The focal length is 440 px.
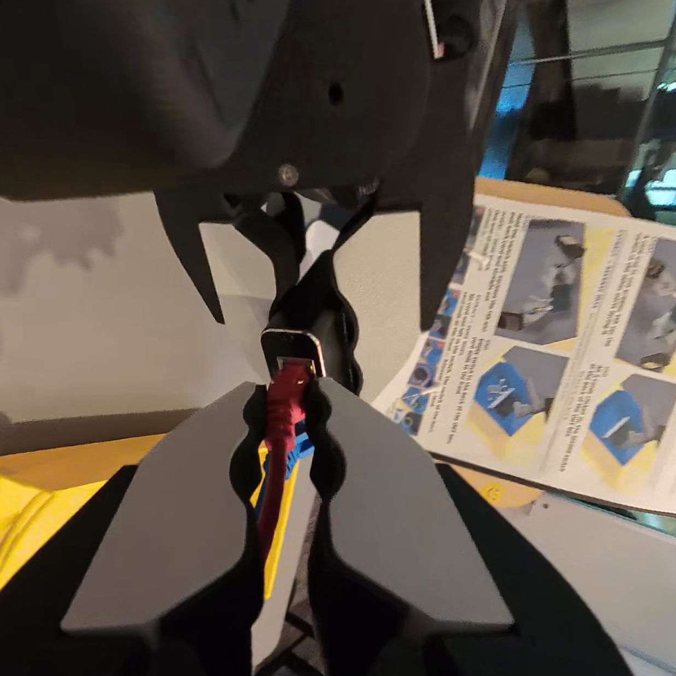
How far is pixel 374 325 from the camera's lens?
155 mm

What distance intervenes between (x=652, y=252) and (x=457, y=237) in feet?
1.492

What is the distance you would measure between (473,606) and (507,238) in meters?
0.492

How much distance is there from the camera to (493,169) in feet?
11.732

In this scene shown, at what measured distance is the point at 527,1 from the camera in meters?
3.278

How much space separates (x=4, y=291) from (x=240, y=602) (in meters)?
0.333

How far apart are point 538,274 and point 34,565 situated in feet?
1.700

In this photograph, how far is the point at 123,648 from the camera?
52mm

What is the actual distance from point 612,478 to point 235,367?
1.441 feet

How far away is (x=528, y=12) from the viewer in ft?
11.496

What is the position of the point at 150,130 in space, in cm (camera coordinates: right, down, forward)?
(-2.0, -2.1, 4.8)

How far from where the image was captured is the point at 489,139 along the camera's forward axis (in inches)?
132.45

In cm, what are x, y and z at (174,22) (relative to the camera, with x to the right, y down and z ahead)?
(-1.5, -2.7, 4.3)

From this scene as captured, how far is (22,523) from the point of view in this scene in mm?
275

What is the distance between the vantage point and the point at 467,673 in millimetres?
53

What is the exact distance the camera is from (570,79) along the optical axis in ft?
15.279

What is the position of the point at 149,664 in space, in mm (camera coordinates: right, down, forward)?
(-26, 45, 52)
